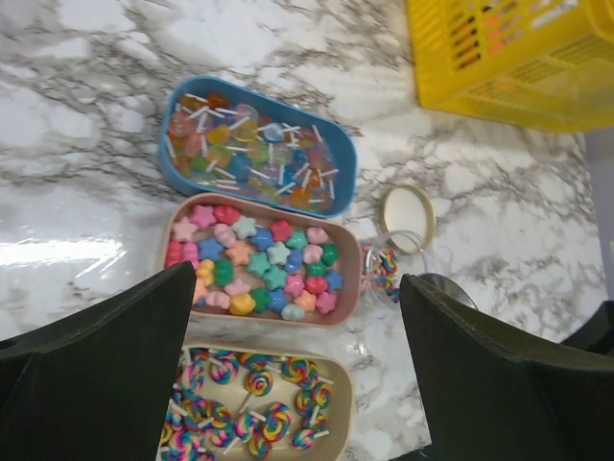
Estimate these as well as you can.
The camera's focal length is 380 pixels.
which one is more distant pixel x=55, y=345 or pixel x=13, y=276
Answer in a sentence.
Pixel x=13, y=276 is deeper.
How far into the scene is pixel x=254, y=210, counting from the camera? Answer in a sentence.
I'd estimate 0.347 metres.
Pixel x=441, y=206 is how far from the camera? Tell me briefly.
Somewhere near 0.509 metres.
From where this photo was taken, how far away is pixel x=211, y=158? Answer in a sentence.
It's 0.336 metres away.
